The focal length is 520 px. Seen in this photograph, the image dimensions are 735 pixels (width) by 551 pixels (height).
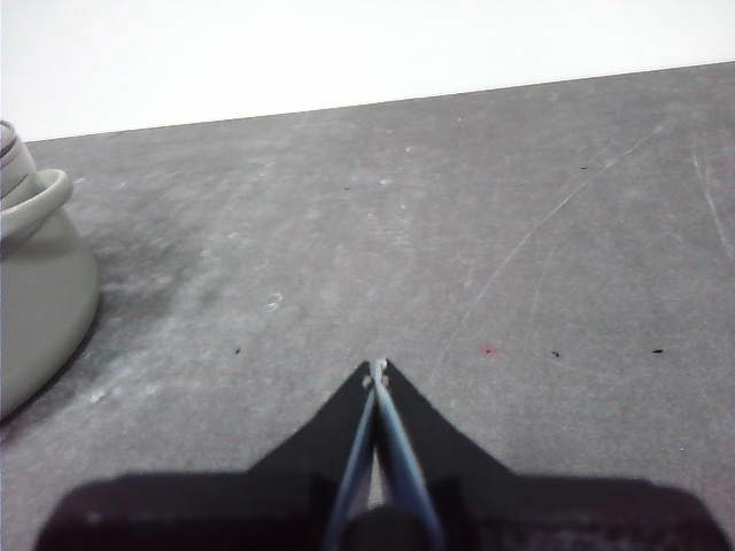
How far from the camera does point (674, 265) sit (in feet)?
1.10

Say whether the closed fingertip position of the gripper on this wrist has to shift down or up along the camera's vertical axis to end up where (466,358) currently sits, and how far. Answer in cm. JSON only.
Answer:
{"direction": "down", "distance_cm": 2.3}

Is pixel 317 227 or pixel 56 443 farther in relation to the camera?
pixel 317 227

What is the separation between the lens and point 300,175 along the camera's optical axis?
0.56 metres

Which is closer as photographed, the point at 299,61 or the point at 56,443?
the point at 56,443

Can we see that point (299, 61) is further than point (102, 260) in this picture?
Yes

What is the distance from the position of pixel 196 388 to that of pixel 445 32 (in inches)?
22.29

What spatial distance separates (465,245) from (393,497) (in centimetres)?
30.7

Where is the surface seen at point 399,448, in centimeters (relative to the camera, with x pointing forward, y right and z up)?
(9.2, 0.4, -3.1)

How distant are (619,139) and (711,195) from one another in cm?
13.5

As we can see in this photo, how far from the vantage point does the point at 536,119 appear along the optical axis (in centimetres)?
58.9

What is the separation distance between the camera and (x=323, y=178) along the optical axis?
1.799 ft

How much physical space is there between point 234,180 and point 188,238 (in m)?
0.12

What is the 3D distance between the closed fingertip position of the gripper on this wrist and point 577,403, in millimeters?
166

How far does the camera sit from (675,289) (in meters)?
0.32

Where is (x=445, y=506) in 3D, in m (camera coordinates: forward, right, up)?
(0.065, 0.008, -0.029)

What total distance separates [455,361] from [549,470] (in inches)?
3.19

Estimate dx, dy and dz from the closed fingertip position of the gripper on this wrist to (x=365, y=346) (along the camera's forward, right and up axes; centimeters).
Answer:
(18.6, -0.7, -1.9)

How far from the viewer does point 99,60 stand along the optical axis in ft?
2.51

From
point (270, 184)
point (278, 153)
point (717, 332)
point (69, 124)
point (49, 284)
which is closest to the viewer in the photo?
point (717, 332)

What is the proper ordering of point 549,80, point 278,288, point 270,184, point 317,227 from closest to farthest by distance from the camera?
1. point 278,288
2. point 317,227
3. point 270,184
4. point 549,80

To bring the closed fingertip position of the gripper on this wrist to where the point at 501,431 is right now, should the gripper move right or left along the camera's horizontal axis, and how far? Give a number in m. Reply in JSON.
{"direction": "right", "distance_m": 0.061}

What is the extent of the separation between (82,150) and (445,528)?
858 millimetres

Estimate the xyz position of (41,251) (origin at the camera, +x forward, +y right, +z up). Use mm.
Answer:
(307, -198, 13)

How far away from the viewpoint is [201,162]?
649mm

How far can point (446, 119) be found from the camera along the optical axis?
64.2 centimetres

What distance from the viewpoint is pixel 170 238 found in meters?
0.48
